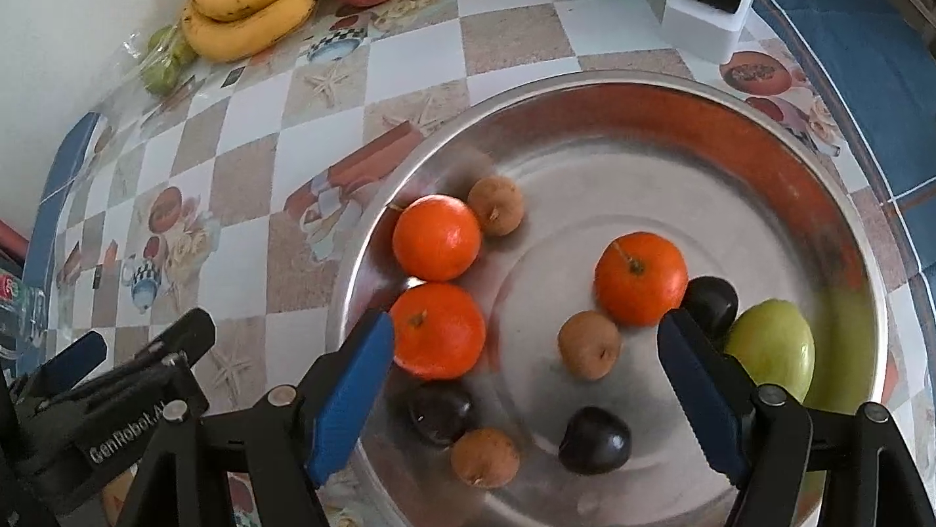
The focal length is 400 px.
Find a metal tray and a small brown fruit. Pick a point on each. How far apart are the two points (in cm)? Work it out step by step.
Metal tray: pixel (754, 149), depth ≈ 16.6 cm
Small brown fruit: pixel (588, 343), depth ≈ 14.0 cm
Difference in the image plane ≈ 11.5 cm
Depth difference = 16.6 − 14.0 = 2.6 cm
Distance = √(difference in the image plane² + depth difference²) = √(11.5² + 2.6²) = 11.8 cm
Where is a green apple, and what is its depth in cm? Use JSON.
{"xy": [772, 349], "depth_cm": 11.8}
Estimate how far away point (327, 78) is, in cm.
24.8
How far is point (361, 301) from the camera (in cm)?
15.4
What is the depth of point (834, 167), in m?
0.179
